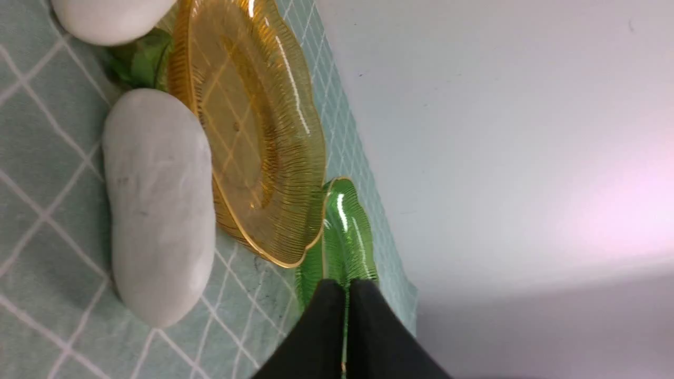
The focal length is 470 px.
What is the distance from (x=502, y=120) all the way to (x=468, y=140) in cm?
6.5

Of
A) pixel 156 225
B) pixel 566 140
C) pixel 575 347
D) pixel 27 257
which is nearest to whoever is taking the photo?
pixel 27 257

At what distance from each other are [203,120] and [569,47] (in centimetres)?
58.2

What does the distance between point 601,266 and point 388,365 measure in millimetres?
1074

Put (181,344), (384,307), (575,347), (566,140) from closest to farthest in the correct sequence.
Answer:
(384,307) → (181,344) → (566,140) → (575,347)

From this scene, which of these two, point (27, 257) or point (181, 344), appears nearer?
point (27, 257)

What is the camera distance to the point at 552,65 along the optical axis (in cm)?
71.9

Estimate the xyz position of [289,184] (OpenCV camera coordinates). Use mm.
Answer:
(-49, -11, 469)

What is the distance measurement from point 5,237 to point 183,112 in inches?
3.92

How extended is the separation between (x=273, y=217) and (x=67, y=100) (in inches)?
8.85

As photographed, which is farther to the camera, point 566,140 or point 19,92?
point 566,140

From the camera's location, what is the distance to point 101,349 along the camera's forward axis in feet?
0.761

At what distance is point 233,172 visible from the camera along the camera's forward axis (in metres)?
0.380

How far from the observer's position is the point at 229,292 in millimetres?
354

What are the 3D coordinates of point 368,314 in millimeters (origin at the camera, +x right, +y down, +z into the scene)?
(6, 24, 95)

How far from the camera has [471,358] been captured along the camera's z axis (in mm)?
1306

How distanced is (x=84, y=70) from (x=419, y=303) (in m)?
1.039

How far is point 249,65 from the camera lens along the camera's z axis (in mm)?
430

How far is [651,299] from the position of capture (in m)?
1.037

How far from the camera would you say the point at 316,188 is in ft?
1.549

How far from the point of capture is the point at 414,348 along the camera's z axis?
8.4 centimetres

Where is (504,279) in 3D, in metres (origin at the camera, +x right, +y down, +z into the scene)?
(0.371, 0.189, 1.070)

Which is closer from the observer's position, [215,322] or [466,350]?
[215,322]
